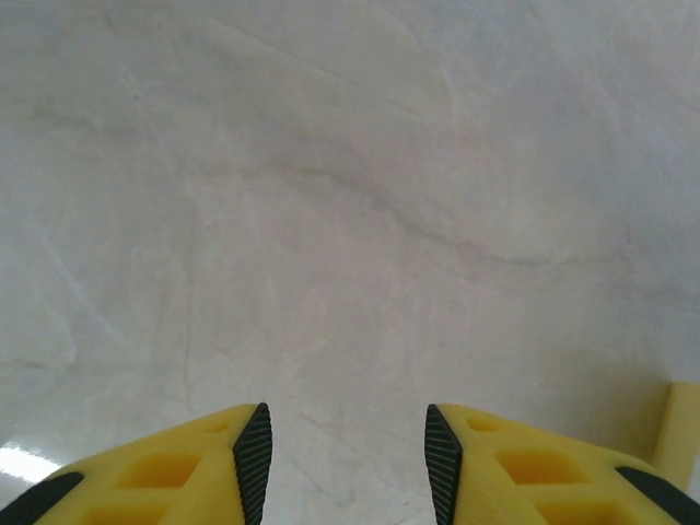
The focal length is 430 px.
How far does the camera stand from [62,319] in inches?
6.26

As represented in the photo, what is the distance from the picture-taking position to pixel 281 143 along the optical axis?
18.8cm

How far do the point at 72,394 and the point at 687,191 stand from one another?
1.294ft

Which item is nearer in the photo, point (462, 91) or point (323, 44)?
point (323, 44)

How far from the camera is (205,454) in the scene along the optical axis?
0.067 m

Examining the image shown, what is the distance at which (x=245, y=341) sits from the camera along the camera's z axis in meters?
0.187

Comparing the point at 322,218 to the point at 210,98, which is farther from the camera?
the point at 322,218

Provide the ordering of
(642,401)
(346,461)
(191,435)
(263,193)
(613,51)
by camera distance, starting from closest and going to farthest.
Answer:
(191,435) < (263,193) < (346,461) < (613,51) < (642,401)

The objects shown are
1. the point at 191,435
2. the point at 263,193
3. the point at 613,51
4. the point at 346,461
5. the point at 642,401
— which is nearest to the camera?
the point at 191,435

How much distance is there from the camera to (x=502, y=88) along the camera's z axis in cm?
23.5

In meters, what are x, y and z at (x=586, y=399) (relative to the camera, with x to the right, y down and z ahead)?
(0.159, 0.089, 0.278)

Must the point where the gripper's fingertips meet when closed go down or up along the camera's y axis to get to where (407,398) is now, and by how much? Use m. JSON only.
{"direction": "down", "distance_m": 0.035}

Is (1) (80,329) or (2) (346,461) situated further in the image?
(2) (346,461)

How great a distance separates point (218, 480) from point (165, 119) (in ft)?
0.489

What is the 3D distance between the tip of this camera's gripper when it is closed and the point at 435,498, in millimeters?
23

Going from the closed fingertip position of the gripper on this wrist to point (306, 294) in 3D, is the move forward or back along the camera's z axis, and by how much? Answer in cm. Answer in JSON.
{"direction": "forward", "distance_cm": 10.4}

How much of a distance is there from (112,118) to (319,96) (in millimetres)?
86

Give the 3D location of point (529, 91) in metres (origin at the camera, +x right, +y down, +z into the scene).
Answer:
(0.106, -0.098, 0.243)

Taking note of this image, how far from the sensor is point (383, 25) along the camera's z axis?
8.03 inches

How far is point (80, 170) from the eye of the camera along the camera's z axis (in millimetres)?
158

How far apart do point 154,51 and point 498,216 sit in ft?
0.605

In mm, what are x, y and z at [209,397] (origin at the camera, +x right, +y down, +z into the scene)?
(-57, 57, 182)

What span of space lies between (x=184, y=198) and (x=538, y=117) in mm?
200

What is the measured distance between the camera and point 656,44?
28.4 cm

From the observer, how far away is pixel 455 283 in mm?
230

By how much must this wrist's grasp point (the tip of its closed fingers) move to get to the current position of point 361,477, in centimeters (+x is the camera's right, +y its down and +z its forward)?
(0.8, 7.2, 12.1)

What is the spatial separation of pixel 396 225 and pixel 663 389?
25.5cm
